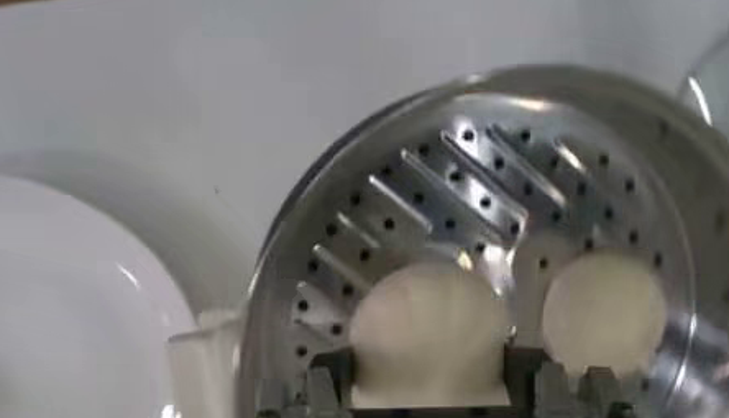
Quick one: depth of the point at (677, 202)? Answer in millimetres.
Approximately 324 millimetres
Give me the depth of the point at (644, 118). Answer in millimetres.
Approximately 273 millimetres
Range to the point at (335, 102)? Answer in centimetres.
Approximately 45.5 centimetres
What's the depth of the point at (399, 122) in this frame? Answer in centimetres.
Approximately 30.7 centimetres
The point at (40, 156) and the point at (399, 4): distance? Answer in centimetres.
Approximately 30.5 centimetres
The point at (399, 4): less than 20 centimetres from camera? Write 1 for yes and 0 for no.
0
